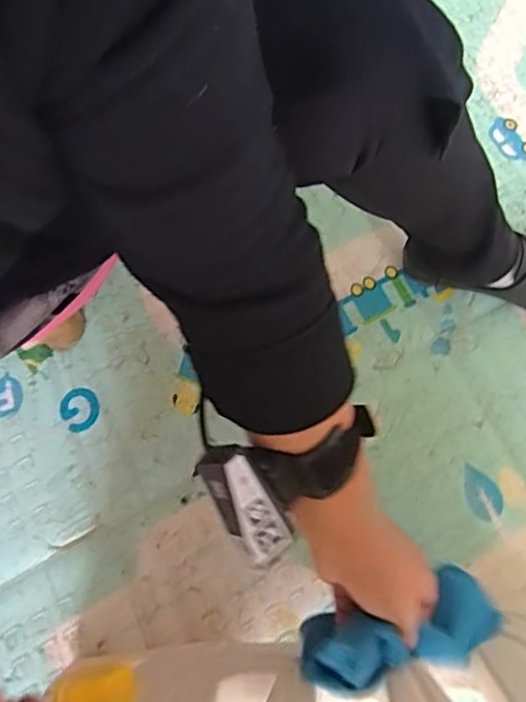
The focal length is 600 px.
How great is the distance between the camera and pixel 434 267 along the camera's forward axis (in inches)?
24.43

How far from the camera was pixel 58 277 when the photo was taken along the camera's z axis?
39.2cm

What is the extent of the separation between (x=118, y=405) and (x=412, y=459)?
0.32 metres

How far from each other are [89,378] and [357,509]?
378mm

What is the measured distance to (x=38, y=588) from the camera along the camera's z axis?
2.238 feet

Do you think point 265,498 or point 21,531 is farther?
point 21,531

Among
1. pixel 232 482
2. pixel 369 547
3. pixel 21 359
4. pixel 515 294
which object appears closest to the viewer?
pixel 232 482

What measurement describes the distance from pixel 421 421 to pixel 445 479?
2.37 inches

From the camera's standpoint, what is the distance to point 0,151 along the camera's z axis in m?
0.15

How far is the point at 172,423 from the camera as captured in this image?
2.269 feet

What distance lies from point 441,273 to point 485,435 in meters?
0.18

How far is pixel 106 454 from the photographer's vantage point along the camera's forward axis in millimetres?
693

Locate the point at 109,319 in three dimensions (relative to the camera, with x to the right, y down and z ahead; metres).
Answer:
(-0.170, -0.045, 0.714)

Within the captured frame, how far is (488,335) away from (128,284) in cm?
41.7

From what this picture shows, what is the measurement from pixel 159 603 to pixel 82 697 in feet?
0.57

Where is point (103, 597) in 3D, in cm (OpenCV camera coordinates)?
(-14.4, 21.7, 67.5)

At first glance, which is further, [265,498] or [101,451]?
[101,451]

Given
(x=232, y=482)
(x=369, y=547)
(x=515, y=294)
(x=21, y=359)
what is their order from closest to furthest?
(x=232, y=482) → (x=369, y=547) → (x=515, y=294) → (x=21, y=359)

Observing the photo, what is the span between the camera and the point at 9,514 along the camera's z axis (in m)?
0.70

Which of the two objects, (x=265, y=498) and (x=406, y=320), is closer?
(x=265, y=498)

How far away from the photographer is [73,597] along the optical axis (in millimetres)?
679

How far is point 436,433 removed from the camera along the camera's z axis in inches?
26.19

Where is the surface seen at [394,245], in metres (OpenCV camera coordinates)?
(0.159, -0.127, 0.699)
